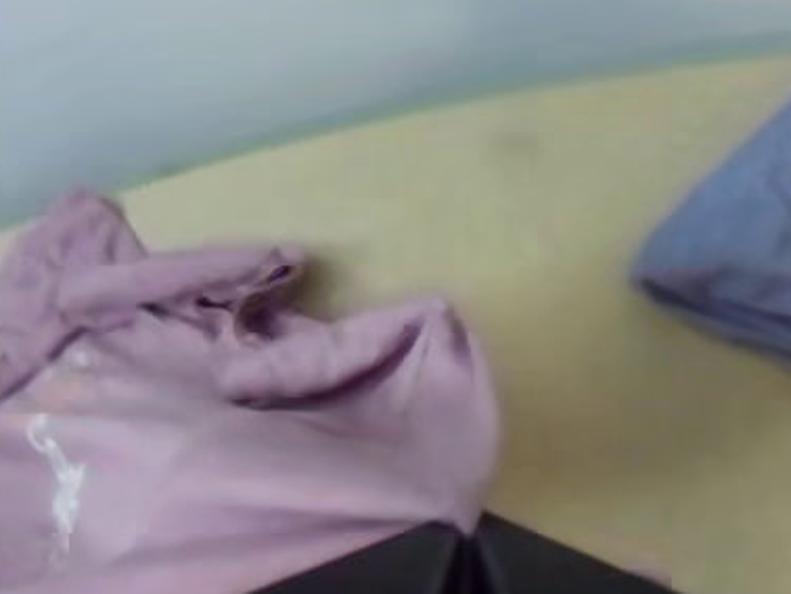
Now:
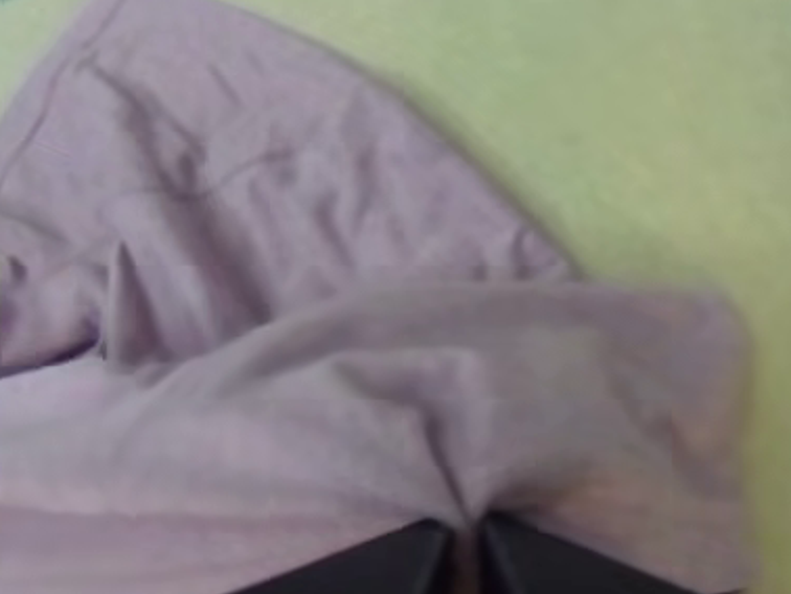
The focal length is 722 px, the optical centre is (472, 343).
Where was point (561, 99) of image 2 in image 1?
[386, 298]
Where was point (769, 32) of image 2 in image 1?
[540, 217]
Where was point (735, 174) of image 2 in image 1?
[501, 339]
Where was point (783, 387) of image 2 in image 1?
[527, 488]
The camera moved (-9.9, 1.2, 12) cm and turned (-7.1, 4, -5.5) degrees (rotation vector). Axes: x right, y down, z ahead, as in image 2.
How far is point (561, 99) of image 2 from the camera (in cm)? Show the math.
Same point in image 1: (386, 298)
Lens distortion: too large to triangulate
Depth by eye ≈ 24.9 cm
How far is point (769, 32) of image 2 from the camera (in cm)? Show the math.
Same point in image 1: (540, 217)
Lens distortion: too large to triangulate
Depth by eye ≈ 24.9 cm
